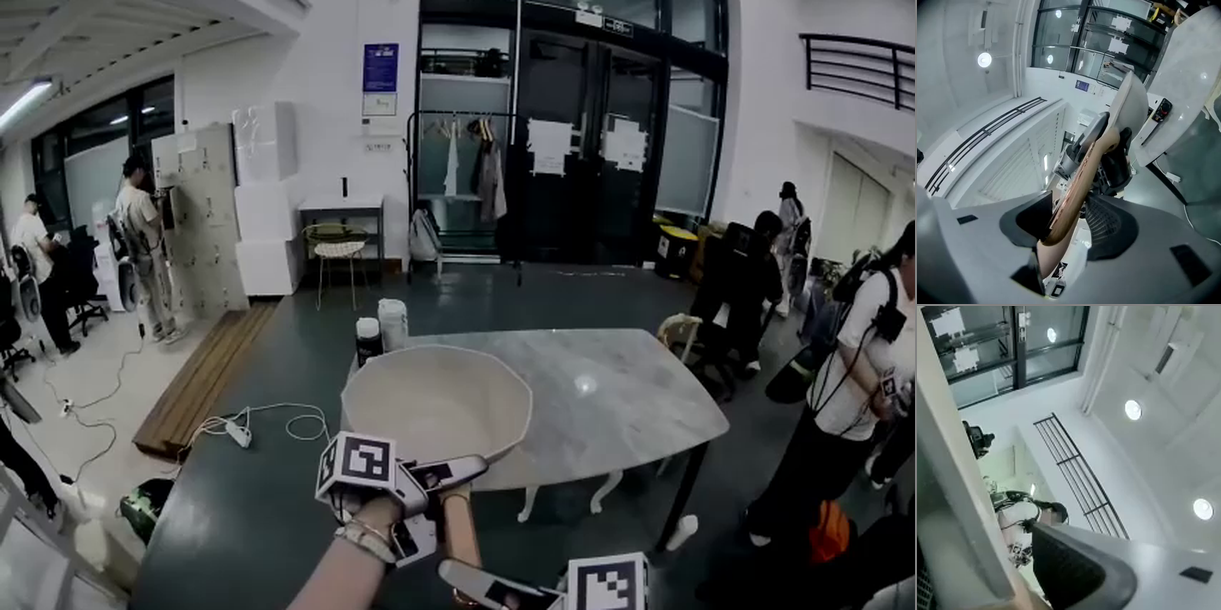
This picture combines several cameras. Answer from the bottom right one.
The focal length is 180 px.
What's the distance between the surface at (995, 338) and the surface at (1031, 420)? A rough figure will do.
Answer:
8 feet
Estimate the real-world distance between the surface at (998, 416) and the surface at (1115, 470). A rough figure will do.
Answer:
10 feet
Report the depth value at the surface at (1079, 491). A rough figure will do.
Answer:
14 feet
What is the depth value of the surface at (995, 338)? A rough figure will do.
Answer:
8 feet
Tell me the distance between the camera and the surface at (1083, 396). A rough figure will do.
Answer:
17 feet
